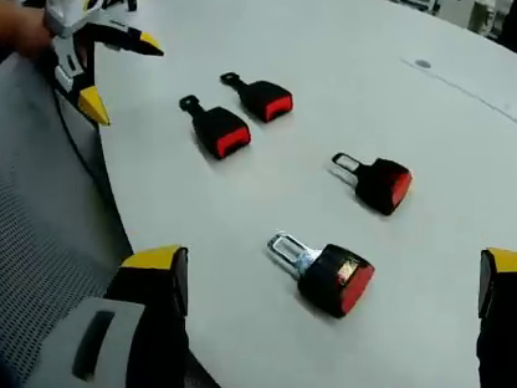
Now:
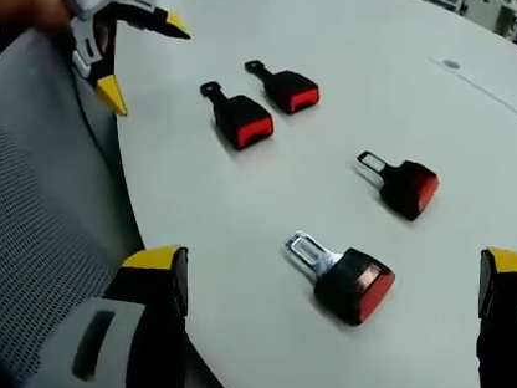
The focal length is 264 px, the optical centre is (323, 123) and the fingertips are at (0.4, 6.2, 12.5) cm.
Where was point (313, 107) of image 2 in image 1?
[288, 114]
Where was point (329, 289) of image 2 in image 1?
[312, 284]
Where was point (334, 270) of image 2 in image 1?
[315, 266]
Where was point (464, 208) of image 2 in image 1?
[440, 202]
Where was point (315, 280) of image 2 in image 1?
[297, 276]
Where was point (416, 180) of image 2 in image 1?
[390, 177]
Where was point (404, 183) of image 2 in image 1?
[378, 180]
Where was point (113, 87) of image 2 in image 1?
[95, 97]
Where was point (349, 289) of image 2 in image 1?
[331, 283]
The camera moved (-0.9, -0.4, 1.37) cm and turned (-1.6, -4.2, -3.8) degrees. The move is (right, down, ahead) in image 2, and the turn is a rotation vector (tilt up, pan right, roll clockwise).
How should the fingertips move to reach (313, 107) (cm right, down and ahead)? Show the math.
Same point in image 1: (288, 114)
Lens distortion: small
Corrected for the turn = (288, 114) rotated by (1.6, 4.2, 3.8) degrees = (308, 105)
Parallax in x = 308 - 313 = -5 px, too small to triangulate
Estimated depth ≈ 37.3 cm
Right of the camera = (x - centre x) * depth / focal length = (313 - 323) * 37.3 / 264 = -1.4 cm
Down from the camera = (y - centre y) * depth / focal length = (107 - 123) * 37.3 / 264 = -2.3 cm
From the fingertips = (right, down, depth) - fingertips = (-1.4, -2.3, 37.3) - (0.4, 6.2, 12.5) = (-1.8, -8.5, 24.8) cm
Between the fingers? no
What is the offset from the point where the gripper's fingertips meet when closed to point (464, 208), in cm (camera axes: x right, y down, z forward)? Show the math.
Same point in image 1: (440, 202)
Lens distortion: too large to triangulate
Estimated depth ≈ 26.3 cm
Right of the camera ≈ 16.2 cm
Down from the camera ≈ 9.8 cm
From the fingertips = (right, down, depth) - fingertips = (16.2, 9.8, 26.3) - (0.4, 6.2, 12.5) = (15.8, 3.6, 13.8) cm
Between the fingers? no
